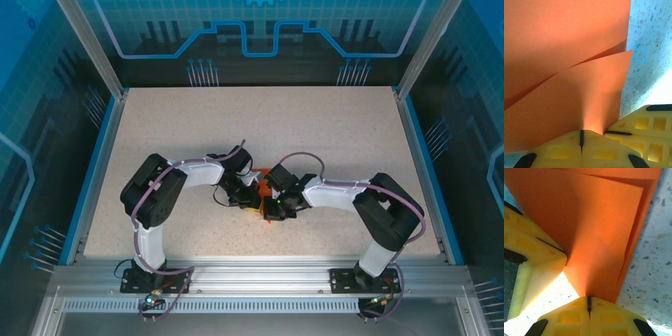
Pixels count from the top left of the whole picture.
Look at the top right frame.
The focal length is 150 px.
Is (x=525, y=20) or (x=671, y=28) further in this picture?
(x=671, y=28)

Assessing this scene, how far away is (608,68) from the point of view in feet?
0.266

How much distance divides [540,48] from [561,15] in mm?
14

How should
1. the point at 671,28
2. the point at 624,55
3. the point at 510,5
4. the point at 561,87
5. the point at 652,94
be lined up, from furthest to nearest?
the point at 652,94
the point at 671,28
the point at 624,55
the point at 561,87
the point at 510,5

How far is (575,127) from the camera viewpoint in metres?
0.084

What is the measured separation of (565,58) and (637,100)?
9.5 cm

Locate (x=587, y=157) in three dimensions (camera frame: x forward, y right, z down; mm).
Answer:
(60, 0, 31)

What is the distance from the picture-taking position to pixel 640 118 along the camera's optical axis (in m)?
0.108

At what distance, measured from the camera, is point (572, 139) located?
7.5 centimetres

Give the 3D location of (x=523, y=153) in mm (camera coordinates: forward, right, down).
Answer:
(68, -32, 34)

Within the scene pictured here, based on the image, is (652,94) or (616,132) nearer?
(616,132)

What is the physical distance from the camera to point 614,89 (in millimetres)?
95

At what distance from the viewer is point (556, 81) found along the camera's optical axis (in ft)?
0.201

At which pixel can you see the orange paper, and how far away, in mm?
(542, 70), 57 mm

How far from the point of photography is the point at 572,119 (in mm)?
79

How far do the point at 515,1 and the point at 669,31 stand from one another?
4.63 inches

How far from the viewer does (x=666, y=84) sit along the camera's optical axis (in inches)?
6.79

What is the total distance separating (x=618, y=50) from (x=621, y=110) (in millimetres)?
58
